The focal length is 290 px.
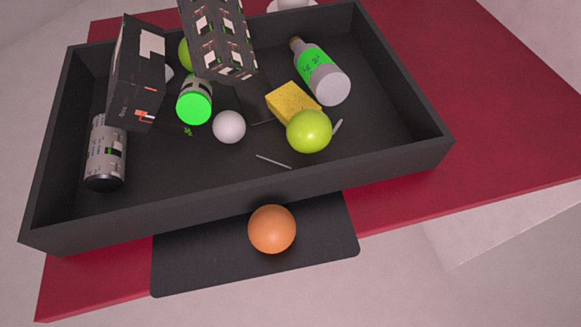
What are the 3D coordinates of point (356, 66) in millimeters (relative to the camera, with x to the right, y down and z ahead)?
(142, -207, 625)

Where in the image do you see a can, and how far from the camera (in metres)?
(106,157), 0.454 metres

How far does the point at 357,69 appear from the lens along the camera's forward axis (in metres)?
0.620

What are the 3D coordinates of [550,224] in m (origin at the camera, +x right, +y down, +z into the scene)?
(1.129, 0.264, 1.272)

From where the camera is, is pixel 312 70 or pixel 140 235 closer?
pixel 140 235

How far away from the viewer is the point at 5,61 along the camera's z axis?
1.970 meters

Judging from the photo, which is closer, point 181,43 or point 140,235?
point 140,235

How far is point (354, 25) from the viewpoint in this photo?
654 mm

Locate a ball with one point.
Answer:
[229, 126]

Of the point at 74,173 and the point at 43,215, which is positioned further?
the point at 74,173

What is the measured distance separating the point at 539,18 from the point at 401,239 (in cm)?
90.0

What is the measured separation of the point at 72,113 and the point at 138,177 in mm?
173

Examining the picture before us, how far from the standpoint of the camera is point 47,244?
15.24 inches

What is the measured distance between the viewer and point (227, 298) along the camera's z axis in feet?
3.770

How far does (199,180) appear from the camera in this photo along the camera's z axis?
1.593 ft

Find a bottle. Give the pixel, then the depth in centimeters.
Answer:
(320, 72), 47.3 centimeters

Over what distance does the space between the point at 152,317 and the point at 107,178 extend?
0.918m

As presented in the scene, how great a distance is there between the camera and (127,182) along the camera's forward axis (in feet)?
1.599

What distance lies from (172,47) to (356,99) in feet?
1.303

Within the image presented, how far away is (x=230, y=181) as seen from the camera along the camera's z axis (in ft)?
1.585

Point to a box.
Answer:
[136,76]
